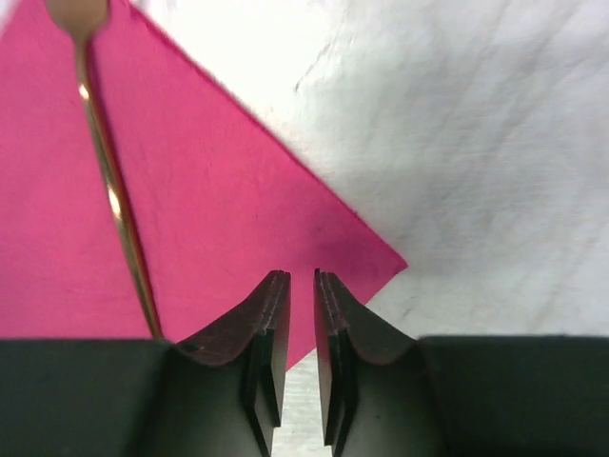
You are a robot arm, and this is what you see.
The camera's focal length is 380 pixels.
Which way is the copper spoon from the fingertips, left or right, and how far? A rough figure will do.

88 millimetres left

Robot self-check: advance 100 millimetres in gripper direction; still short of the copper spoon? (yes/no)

No

